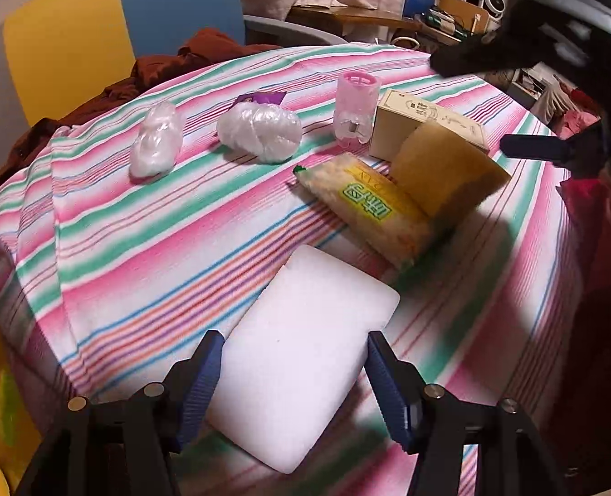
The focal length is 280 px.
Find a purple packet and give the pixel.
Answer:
[261,98]

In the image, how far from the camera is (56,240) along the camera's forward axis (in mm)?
146

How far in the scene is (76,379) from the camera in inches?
4.09

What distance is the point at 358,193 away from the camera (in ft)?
0.569

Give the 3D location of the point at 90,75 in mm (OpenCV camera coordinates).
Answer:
(-595, -503, 496)

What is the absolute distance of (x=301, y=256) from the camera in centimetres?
14.3

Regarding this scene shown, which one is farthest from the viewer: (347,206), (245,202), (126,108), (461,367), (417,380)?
(126,108)

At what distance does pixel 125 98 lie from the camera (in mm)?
476

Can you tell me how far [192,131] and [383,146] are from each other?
18.1 cm

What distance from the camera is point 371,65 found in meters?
0.380

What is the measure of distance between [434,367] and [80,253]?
0.773 feet

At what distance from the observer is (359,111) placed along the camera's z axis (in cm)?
20.1

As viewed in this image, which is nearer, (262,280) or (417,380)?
(417,380)

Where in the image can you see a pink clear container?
(356, 103)

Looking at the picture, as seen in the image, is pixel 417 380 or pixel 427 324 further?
pixel 427 324

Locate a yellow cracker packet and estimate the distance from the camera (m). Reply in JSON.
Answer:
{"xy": [372, 212], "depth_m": 0.165}

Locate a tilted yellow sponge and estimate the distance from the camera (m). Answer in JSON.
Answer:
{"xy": [445, 171], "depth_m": 0.153}

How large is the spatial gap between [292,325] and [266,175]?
0.129 metres

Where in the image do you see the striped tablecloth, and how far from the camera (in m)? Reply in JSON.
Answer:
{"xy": [141, 252], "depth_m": 0.159}

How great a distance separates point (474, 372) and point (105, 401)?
203 millimetres

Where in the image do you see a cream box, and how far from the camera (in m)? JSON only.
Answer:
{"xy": [417, 121], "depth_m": 0.188}

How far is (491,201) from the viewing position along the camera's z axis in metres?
0.212

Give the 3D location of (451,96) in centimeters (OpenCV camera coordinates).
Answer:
(23.4, -24.3, 35.4)
